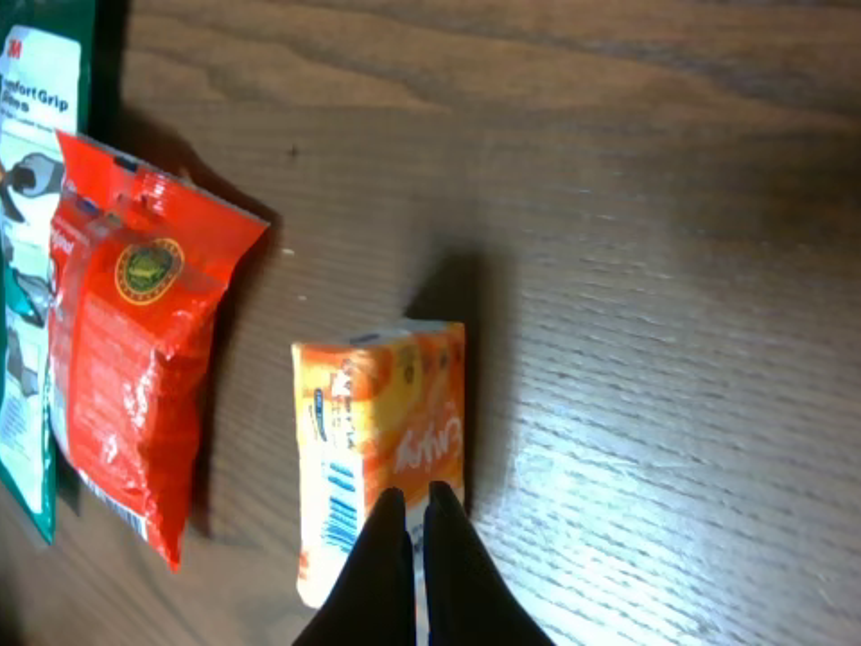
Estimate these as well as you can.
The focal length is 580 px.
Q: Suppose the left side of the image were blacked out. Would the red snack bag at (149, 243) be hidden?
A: yes
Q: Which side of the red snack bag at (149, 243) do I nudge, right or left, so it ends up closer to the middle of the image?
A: left
